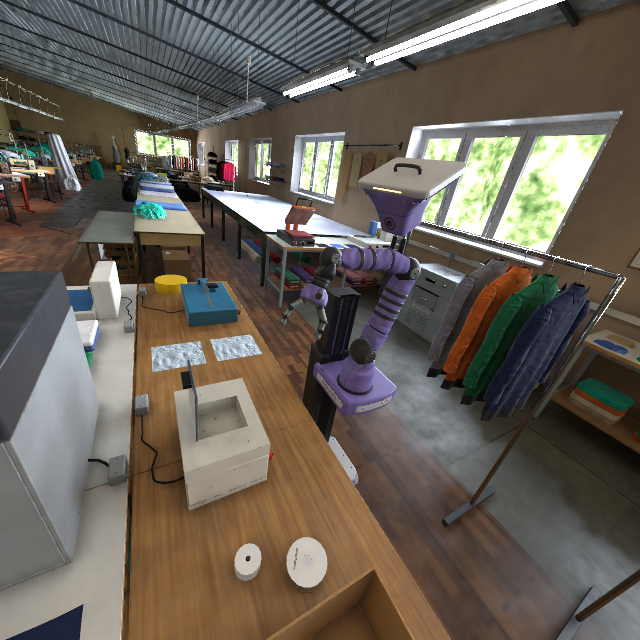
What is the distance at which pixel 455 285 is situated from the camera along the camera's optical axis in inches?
129.26

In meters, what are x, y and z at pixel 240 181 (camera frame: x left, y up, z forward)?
(3.537, 6.162, 12.453)

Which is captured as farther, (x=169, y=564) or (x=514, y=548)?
(x=514, y=548)

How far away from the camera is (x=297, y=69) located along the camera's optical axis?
16.973 feet

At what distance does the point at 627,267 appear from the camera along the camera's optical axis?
247.0 cm

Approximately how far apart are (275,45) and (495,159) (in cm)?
488.5

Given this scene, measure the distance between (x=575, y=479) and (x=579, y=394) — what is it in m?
0.743

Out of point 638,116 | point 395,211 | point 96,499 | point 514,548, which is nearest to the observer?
point 96,499

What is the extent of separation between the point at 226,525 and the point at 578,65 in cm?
438.1

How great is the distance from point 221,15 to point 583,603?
7.142m

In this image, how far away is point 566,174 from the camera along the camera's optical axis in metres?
5.033

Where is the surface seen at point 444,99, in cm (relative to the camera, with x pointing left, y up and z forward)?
(-168.8, 298.9, 379.5)

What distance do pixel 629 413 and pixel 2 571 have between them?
4019 mm

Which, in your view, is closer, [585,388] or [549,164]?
[585,388]

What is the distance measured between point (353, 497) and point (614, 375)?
318.9cm

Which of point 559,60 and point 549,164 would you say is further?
point 549,164

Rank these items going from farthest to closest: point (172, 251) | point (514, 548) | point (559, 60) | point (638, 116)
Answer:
point (172, 251) → point (559, 60) → point (638, 116) → point (514, 548)

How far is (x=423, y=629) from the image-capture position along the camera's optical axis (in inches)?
24.45

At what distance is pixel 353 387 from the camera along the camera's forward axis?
1.178 metres

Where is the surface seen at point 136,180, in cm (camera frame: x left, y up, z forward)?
(532.2, 404.6, 811.8)

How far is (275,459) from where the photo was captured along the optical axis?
0.932 m

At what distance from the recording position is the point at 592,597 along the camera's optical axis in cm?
141.7

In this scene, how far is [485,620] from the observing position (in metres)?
1.308
